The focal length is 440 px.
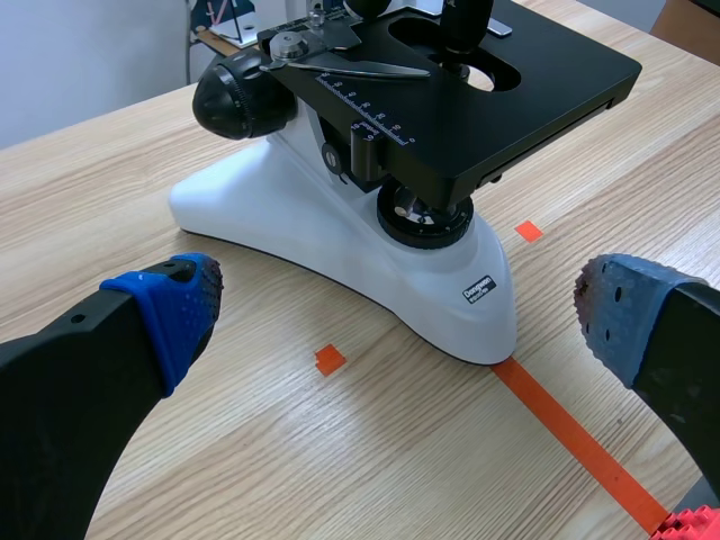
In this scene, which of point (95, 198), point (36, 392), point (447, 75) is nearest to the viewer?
point (36, 392)

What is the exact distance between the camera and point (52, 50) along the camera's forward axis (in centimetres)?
107.3

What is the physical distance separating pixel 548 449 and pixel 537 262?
0.509ft

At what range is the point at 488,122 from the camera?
0.596ft

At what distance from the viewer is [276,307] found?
34.4 cm

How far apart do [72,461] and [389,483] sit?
234 millimetres

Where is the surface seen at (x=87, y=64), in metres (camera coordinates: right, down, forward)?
(-0.724, -0.559, 1.146)

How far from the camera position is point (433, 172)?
6.51 inches

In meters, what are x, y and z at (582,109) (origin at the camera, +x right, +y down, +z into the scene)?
(0.096, -0.074, 0.193)

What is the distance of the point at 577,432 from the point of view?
0.960ft

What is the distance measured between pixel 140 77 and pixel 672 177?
136.1 cm

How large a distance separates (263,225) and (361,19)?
0.162 metres

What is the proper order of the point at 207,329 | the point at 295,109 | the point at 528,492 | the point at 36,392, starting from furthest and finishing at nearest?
the point at 295,109
the point at 528,492
the point at 207,329
the point at 36,392

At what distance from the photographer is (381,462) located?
28.0 centimetres

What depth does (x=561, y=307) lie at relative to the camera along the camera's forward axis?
34.9 cm

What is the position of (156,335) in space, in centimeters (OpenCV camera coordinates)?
(-4.2, 1.2, 8.9)

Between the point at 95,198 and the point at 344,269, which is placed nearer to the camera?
the point at 344,269

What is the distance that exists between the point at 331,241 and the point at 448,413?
14.4cm

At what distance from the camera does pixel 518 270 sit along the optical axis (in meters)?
0.369

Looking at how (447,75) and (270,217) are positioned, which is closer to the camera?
(447,75)

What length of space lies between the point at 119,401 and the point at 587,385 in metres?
0.313

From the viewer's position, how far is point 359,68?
20.1 centimetres

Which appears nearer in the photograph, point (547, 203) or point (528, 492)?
point (528, 492)
